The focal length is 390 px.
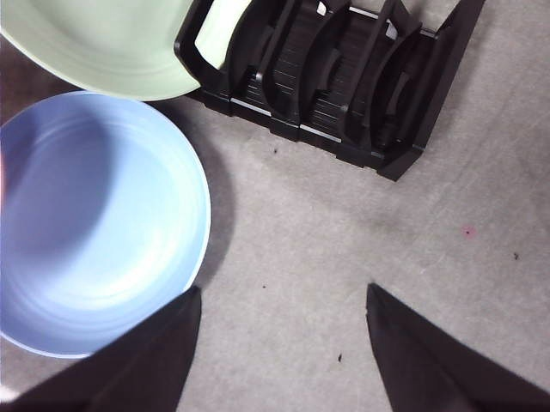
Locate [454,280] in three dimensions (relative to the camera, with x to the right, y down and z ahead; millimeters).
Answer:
(127, 56, 287)

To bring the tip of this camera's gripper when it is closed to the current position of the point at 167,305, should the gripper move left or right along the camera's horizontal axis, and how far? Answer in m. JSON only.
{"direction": "left", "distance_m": 0.032}

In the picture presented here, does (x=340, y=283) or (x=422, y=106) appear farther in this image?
(x=340, y=283)

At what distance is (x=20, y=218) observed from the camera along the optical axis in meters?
0.313

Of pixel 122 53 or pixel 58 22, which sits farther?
pixel 122 53

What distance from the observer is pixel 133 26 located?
28.6 cm

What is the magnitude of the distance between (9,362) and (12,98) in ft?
0.725

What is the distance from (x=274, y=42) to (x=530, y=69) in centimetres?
20.6

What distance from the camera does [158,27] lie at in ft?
0.963

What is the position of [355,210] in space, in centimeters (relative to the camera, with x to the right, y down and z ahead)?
(5.7, 0.5, 30.1)

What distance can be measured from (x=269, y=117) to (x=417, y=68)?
0.382 ft

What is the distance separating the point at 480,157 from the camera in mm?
298

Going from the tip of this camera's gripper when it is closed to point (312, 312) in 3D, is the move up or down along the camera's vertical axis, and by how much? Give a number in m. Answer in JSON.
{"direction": "down", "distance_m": 0.052}

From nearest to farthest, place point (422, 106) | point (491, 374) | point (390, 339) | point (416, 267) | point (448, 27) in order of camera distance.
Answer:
point (491, 374)
point (390, 339)
point (422, 106)
point (448, 27)
point (416, 267)

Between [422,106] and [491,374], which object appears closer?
[491,374]

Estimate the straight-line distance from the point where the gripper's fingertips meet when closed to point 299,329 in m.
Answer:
0.180

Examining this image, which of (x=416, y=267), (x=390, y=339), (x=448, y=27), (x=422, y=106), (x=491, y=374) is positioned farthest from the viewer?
(x=416, y=267)

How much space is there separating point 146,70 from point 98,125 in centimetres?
6.8

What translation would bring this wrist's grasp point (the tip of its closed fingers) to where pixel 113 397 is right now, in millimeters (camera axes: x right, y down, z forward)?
(-32, 6, -51)

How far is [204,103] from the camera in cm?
31.3

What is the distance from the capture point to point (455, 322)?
283mm

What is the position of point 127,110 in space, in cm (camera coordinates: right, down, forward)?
(-12.0, -7.4, 30.2)

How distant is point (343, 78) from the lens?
1.009 feet

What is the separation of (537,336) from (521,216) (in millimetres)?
87

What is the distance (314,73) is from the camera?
0.299 metres

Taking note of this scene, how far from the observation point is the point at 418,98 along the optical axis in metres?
0.255

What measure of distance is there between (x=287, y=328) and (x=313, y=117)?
0.162m
